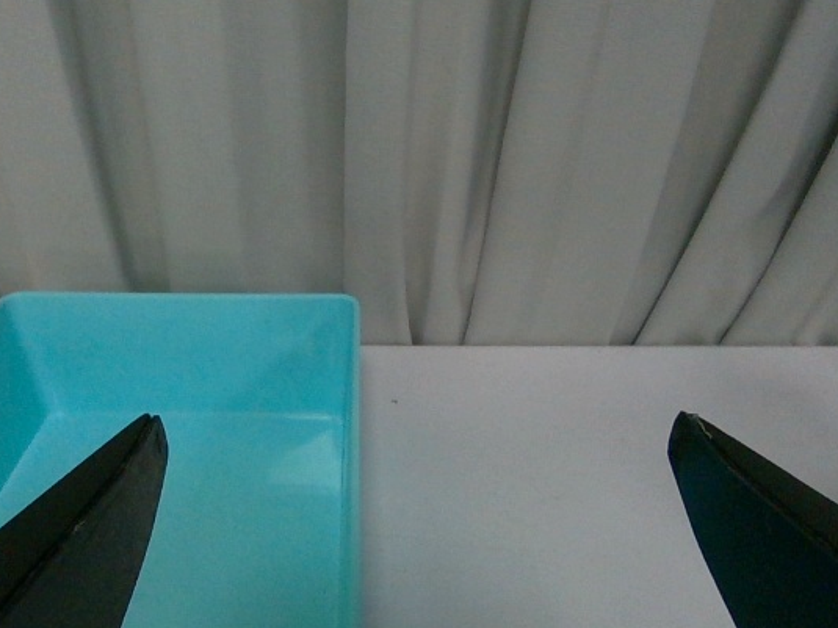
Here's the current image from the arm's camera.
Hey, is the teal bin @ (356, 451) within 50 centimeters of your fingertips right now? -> Yes
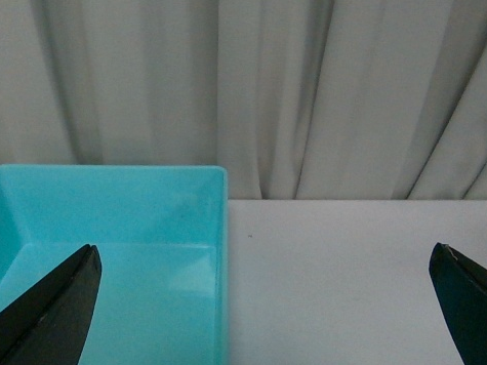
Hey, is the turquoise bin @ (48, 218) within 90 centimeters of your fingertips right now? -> Yes
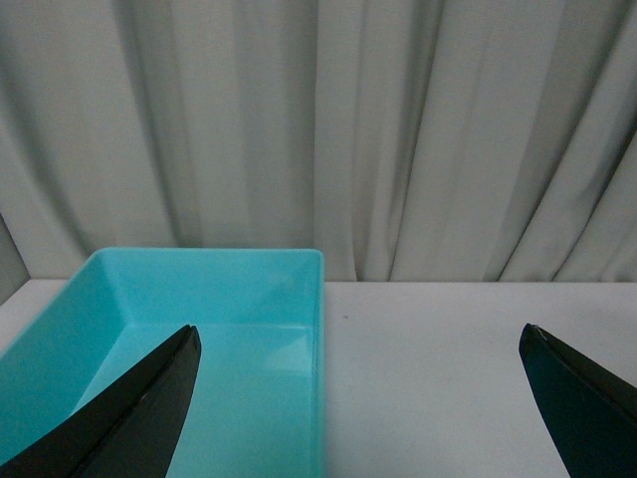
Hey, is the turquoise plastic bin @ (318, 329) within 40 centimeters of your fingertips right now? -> Yes
